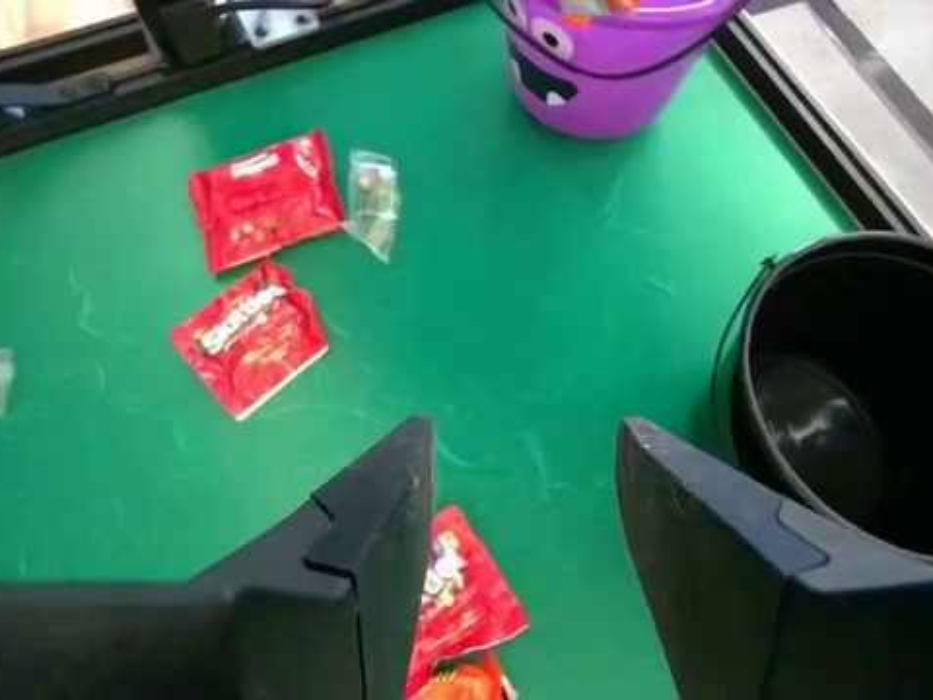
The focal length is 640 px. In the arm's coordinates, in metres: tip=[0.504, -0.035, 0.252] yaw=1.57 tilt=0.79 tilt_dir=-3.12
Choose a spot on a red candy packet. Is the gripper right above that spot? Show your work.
Red candy packet: pixel (253, 339)
Spot straight below the gripper: (514, 579)
Gap right in the image: about -0.151 m
Gap up in the image: about 0.132 m
Image right, in the arm's axes = (cos(yaw), sin(yaw)) = (cos(1.57), sin(1.57)) = (0.001, 1.000)
Image up, in the arm's axes = (-sin(yaw), cos(yaw)) = (-1.000, 0.001)
Move = gap right * image right + gap up * image up = -0.151 * (0.001, 1.000) + 0.132 * (-1.000, 0.001) = (-0.132, -0.151) m
Goal = tip + move = (0.504, -0.035) + (-0.132, -0.151) = (0.372, -0.186) m
Distance to move = sqrt((-0.132)^2 + (-0.151)^2) = 0.201 m
Lined up (within 0.02 m)? 0.201 >= 0.02, so no
